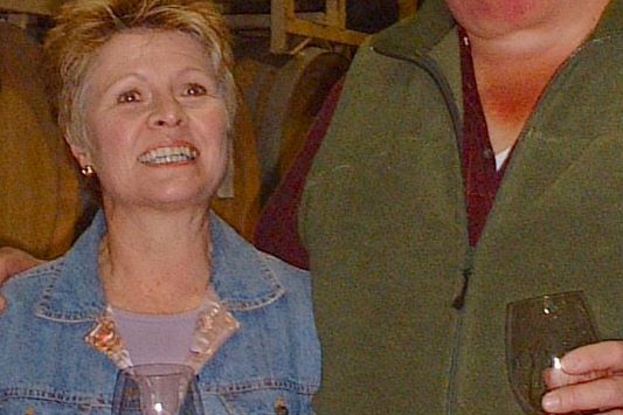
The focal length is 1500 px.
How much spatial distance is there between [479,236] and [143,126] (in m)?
0.49

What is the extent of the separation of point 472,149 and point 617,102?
0.22 m

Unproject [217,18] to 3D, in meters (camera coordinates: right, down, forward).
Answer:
(-0.14, -0.28, 2.23)

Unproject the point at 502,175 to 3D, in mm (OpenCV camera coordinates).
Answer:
(261, -43, 2040)

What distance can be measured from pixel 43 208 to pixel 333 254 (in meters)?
1.63

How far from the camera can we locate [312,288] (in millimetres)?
2245

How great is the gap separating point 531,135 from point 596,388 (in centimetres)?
49

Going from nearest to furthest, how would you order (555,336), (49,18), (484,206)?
(555,336)
(484,206)
(49,18)

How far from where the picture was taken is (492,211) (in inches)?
78.6

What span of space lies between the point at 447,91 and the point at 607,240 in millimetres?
347

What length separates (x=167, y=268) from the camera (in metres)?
2.18

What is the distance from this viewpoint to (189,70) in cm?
214

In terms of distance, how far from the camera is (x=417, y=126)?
85.3 inches

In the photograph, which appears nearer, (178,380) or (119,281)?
(178,380)

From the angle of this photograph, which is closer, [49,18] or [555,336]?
[555,336]

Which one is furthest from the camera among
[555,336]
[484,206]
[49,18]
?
[49,18]

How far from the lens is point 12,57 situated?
3579 mm

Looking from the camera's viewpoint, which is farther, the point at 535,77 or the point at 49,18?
the point at 49,18

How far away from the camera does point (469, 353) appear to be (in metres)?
1.98

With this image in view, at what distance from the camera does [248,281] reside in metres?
2.21

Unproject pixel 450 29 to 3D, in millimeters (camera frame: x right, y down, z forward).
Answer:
(211, -270, 2259)

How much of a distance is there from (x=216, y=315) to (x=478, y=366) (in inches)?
16.0

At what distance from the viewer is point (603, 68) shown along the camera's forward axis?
6.61 ft
